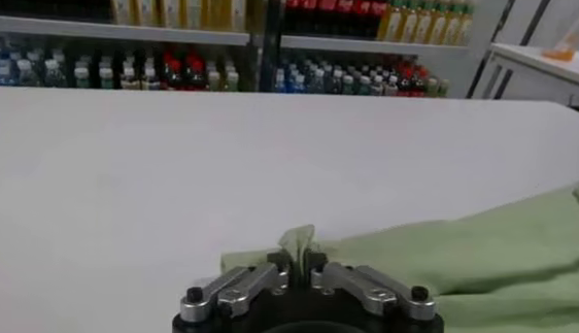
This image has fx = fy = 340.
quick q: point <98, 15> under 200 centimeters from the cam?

yes

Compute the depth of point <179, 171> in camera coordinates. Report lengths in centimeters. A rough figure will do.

Estimated at 36 centimeters.

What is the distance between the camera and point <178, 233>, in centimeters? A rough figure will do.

28 centimeters.

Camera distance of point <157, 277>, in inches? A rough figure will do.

Looks like 10 inches.

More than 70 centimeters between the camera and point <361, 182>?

no

